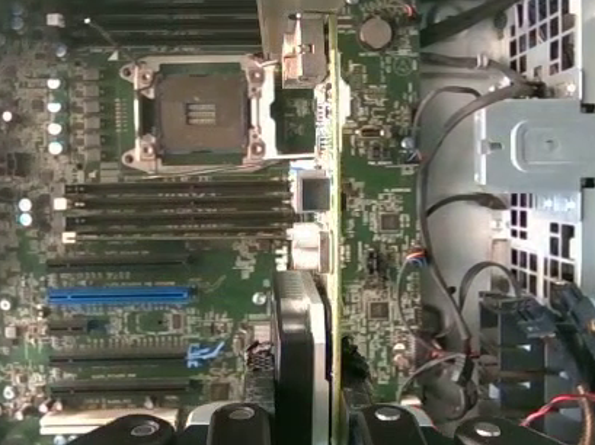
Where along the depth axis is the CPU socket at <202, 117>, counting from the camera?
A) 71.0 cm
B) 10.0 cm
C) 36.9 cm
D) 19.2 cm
C) 36.9 cm
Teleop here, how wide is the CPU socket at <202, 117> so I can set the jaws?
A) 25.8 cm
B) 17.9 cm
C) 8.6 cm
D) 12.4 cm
C) 8.6 cm
